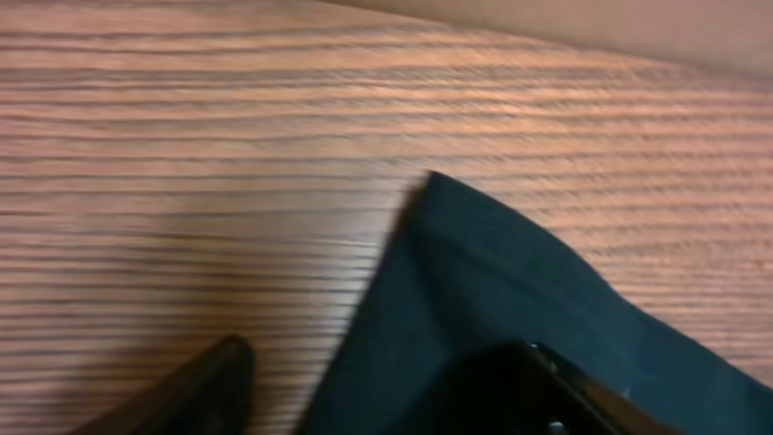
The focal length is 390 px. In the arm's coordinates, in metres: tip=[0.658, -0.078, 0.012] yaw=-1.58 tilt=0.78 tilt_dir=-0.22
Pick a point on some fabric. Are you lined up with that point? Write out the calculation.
Fabric: at (481, 284)
Going straight down, the gripper lands at: (372, 354)
Offset right in the picture ≈ 0.033 m
Offset up in the picture ≈ 0.020 m
Picture right, in the arm's axes = (cos(yaw), sin(yaw)) = (cos(-1.58), sin(-1.58)) = (-0.009, -1.000)
Picture up, in the arm's axes = (-sin(yaw), cos(yaw)) = (1.000, -0.009)
Move = offset right × picture right + offset up × picture up = 0.033 × (-0.009, -1.000) + 0.020 × (1.000, -0.009) = (0.020, -0.033) m
Goal = tip + move = (0.658, -0.078) + (0.020, -0.033) = (0.678, -0.111) m
Length of the move = √(0.020² + (-0.033)²) = 0.039 m
Lined up (within 0.02 m)? 0.039 ≥ 0.02, so no
